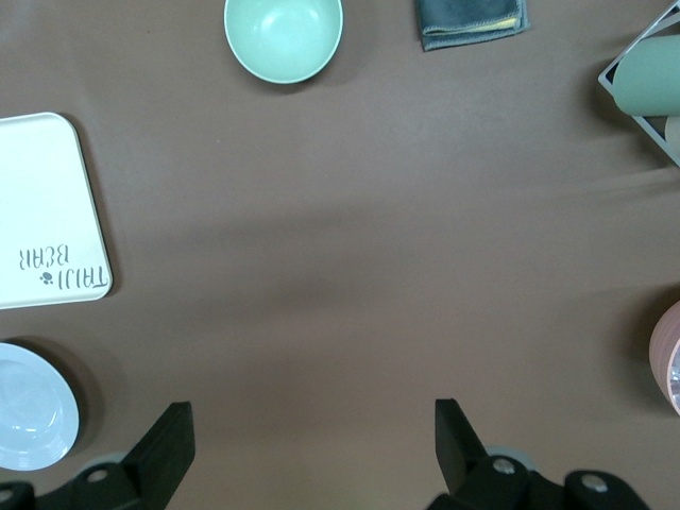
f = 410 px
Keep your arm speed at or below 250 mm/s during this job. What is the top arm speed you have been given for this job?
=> 250 mm/s
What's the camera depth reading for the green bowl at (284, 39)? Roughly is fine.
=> 506 mm
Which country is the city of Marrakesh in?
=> Morocco
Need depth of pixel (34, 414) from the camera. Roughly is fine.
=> 653 mm
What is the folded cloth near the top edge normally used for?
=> Wiping or drying things
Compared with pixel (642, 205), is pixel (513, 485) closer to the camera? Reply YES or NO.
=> YES
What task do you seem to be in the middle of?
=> I seem to be getting ready to handle or tidy kitchen items on a table.
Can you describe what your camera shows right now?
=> A brownish-grey surface holds a mint green bowl, a folded blue cloth, a white tray with dark lettering, a round white dish, a pink object and part of a rack with a green item, with black gripper parts at the bottom.
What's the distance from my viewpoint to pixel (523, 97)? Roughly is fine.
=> 505 mm
